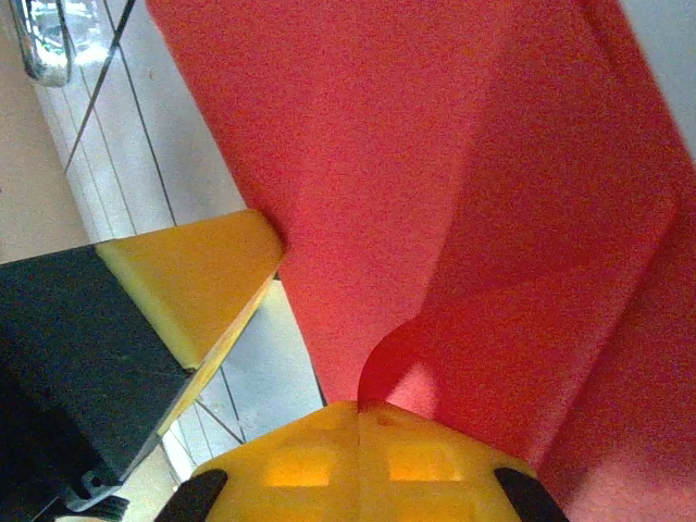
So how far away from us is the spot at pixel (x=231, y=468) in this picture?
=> 6.4 centimeters or so.
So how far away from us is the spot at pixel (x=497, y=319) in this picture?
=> 6.9 centimeters or so.
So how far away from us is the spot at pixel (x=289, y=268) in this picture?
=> 11.7 centimeters or so.
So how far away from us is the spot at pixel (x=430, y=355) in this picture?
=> 8.4 centimeters or so.
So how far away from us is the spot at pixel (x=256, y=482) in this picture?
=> 6.2 centimeters or so.
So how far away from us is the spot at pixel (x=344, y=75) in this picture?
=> 7.6 centimeters or so.
